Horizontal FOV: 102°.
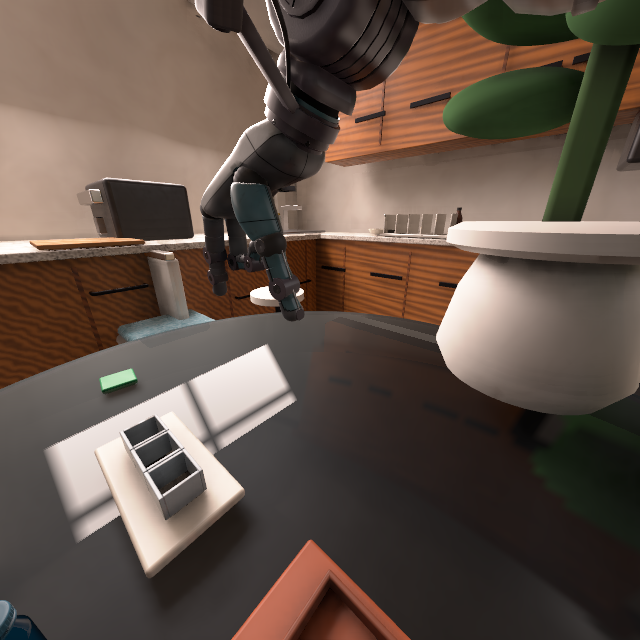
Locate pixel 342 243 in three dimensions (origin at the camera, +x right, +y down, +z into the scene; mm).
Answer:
(200, -682, 2305)

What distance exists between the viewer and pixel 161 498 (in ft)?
0.827

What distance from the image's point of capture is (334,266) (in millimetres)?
2433

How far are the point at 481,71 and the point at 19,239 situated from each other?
3.030 m

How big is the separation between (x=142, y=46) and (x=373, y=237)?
2187mm

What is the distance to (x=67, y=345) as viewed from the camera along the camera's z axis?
51.29 inches

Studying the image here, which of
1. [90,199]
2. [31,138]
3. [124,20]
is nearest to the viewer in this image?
[90,199]

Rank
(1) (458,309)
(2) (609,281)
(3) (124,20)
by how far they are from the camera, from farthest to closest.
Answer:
(3) (124,20) → (1) (458,309) → (2) (609,281)

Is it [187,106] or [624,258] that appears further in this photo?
[187,106]

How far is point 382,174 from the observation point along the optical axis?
8.299ft

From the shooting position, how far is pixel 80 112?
68.24 inches

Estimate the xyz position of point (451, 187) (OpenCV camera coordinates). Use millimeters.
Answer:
(1112, -1120, 2187)

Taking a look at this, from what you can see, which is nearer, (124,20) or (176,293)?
(176,293)

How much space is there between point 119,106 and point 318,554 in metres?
2.802

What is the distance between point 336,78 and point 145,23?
288.1cm

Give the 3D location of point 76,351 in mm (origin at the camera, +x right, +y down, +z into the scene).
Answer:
(-1256, 163, 1335)

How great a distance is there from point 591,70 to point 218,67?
119.70 inches

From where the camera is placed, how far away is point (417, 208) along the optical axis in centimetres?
240.7

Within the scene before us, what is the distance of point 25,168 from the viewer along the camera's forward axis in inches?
63.54

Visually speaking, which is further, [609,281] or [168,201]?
[168,201]

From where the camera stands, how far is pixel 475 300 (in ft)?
1.234

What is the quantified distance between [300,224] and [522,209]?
2.333 metres

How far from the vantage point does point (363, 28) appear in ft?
0.516
